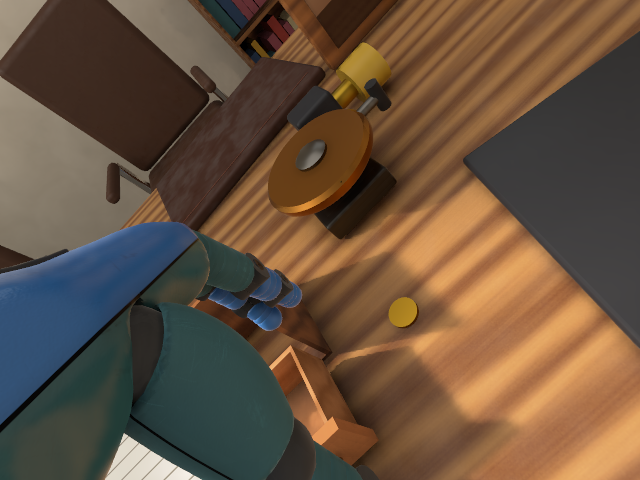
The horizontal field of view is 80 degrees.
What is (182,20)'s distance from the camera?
97.74 inches

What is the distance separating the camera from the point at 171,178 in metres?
1.065

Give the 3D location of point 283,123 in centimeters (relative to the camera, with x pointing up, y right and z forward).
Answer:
(26.2, -8.2, 85.2)

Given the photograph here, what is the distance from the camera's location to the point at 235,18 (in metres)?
2.251

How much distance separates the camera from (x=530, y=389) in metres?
0.329

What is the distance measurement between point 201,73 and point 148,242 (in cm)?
174.4

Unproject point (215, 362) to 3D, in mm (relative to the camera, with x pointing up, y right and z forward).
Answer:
(-26, -22, 81)

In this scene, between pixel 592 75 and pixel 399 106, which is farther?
pixel 399 106

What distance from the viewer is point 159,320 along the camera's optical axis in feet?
0.270

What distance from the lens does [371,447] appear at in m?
0.389

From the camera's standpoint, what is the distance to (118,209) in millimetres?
2936

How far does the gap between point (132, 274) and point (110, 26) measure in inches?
78.34

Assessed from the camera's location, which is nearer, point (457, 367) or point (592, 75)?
point (457, 367)

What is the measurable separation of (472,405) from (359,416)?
0.122 metres

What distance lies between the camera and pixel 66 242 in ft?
9.523

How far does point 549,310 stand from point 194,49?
2839 millimetres

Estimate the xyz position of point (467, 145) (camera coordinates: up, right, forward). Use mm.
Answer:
(126, 197, 507)

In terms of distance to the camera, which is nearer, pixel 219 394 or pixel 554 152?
pixel 219 394

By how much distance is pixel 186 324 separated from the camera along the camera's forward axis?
0.082 metres

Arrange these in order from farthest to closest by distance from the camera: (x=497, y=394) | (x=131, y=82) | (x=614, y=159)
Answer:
(x=131, y=82) → (x=614, y=159) → (x=497, y=394)

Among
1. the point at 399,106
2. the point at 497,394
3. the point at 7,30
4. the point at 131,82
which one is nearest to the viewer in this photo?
the point at 497,394

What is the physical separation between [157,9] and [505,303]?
280.6 centimetres

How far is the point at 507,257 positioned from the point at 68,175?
3.047 metres
